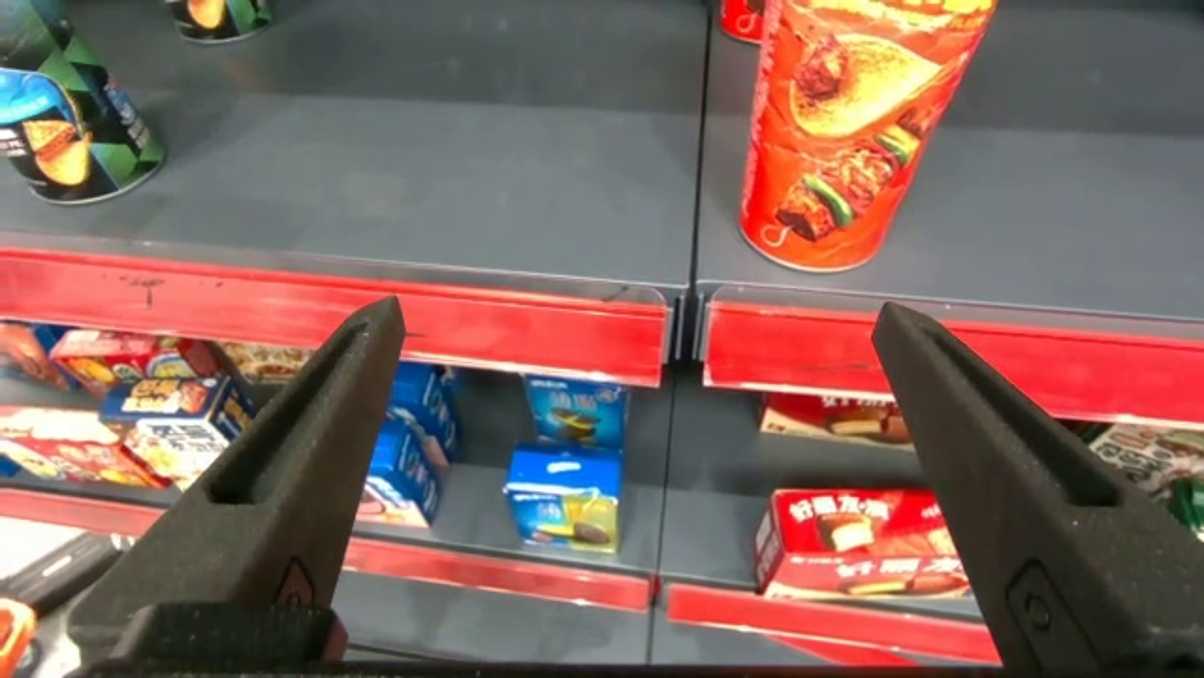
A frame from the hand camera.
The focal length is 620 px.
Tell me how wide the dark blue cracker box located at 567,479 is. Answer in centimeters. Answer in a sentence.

The physical width of the dark blue cracker box located at 567,479 comes out to 9.2 centimeters.

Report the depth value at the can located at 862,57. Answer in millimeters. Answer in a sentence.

The distance between the lens and the can located at 862,57 is 197 millimeters.

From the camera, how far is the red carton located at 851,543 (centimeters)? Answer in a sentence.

Looking through the camera, the red carton located at 851,543 is about 48.6 centimeters away.

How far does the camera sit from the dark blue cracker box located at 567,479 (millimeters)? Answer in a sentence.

Seen from the camera, the dark blue cracker box located at 567,479 lies at a depth of 497 millimeters.

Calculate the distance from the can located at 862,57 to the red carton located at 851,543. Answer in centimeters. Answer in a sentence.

As the crow flies, the can located at 862,57 to the red carton located at 851,543 is 40.1 centimeters.

